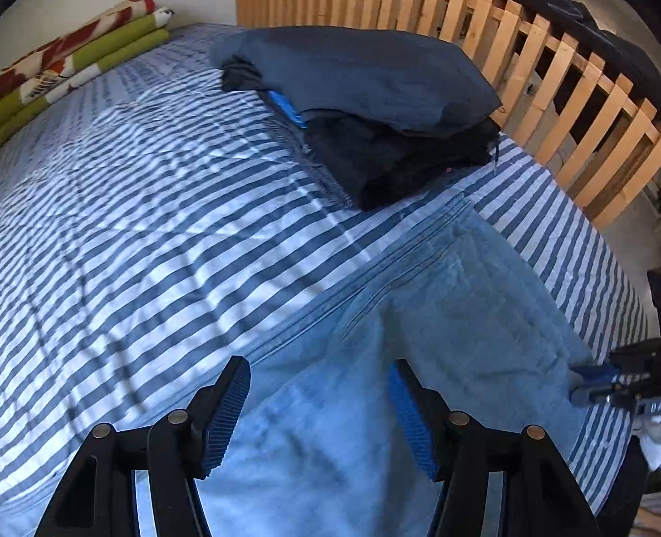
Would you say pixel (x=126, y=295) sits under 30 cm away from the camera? Yes
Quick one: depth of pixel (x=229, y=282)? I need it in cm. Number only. 23
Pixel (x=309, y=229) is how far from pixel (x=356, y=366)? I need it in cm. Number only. 13
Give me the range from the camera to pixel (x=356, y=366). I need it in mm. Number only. 203
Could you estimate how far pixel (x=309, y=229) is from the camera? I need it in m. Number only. 0.26
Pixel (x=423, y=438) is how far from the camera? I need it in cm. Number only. 7
